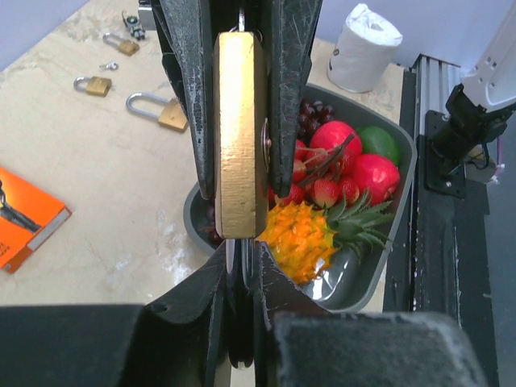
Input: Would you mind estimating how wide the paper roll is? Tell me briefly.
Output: Roughly 4.2 inches.
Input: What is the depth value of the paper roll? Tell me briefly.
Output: That's 21.7 inches.
